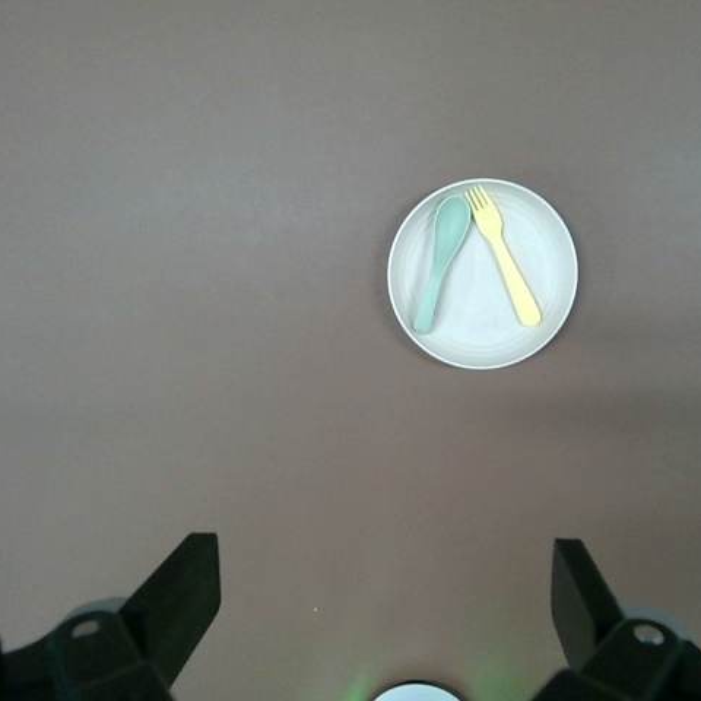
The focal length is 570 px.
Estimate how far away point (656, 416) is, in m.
0.636
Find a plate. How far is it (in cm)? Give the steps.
Location: (478, 332)
Edges: (387, 273), (577, 273)
Span in pixels = 577 - 387 = 190 px
Real span: about 20.1 cm
Depth = focal length * real span / span in pixels = 570 * 20.1 / 190 = 60.3 cm
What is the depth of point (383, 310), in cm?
62.9
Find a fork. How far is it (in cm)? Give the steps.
Location: (487, 218)
Edges: (473, 186), (536, 324)
Span in pixels = sqrt((536 - 473)^2 + (324 - 186)^2) = 152 px
Real span: about 16.1 cm
Depth = focal length * real span / span in pixels = 570 * 16.1 / 152 = 60.4 cm
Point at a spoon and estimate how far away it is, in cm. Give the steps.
Location: (451, 222)
Edges: (430, 328), (457, 198)
Span in pixels = sqrt((457 - 430)^2 + (328 - 198)^2) = 133 px
Real span: about 14.0 cm
Depth = focal length * real span / span in pixels = 570 * 14.0 / 133 = 60.0 cm
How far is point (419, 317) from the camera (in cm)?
61.1
